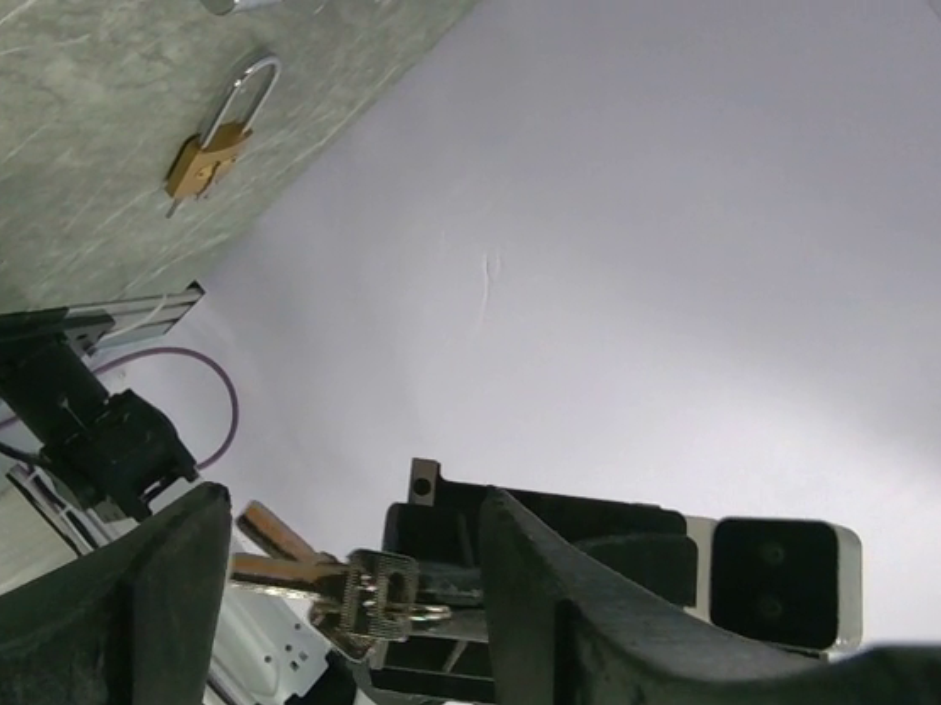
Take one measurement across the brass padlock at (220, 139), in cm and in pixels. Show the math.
Physical size ~ 11.1 cm
Opposite edges: (174, 197), (281, 64)
Size in pixels = sqrt((281 - 174)**2 + (197 - 64)**2) = 171 px
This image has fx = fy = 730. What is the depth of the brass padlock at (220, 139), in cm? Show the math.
Depth = focal length * physical size / size in pixels = 730 * 11.1 / 171 = 47.4 cm
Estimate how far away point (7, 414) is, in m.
0.63
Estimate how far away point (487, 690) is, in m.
0.24
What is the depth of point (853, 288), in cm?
72.8
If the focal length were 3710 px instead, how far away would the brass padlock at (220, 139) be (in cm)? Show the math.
Depth = focal length * physical size / size in pixels = 3710 * 11.1 / 171 = 240.8 cm
